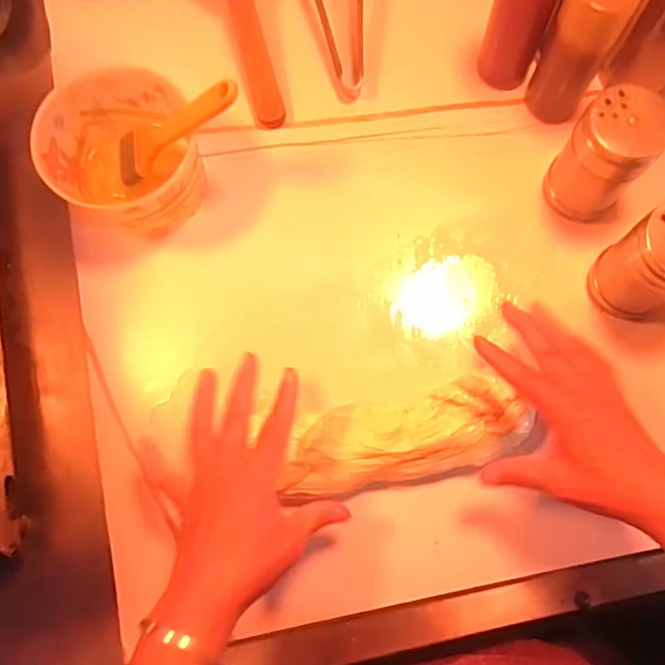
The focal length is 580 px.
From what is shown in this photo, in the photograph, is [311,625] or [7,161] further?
[7,161]

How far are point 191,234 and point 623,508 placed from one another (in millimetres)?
399

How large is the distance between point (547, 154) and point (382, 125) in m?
0.15

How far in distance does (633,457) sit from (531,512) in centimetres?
13.5

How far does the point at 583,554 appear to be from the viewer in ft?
1.48

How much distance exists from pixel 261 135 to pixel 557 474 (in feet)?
1.24

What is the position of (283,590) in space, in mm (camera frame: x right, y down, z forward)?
(-37, 200, 448)

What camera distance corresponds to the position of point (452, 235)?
504 mm

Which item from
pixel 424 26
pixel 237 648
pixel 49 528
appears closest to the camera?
pixel 237 648

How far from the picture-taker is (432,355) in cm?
48.6

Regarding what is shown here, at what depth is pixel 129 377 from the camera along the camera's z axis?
19.69 inches

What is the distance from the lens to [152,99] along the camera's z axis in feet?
1.63

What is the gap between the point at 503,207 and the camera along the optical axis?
50.5 cm

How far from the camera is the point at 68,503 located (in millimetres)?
500

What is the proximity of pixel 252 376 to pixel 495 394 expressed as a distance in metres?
0.18

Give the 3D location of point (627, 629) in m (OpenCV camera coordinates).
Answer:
(0.288, 0.290, 0.534)

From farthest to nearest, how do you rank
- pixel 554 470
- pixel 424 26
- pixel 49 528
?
1. pixel 424 26
2. pixel 49 528
3. pixel 554 470

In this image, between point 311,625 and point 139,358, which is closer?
point 311,625

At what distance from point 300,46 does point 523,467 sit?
1.376 ft

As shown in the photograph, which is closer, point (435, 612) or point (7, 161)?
point (435, 612)

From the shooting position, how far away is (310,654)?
17.55 inches

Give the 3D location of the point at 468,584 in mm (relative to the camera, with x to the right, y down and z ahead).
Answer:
(110, 202, 452)

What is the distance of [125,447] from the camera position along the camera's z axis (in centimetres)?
48.6
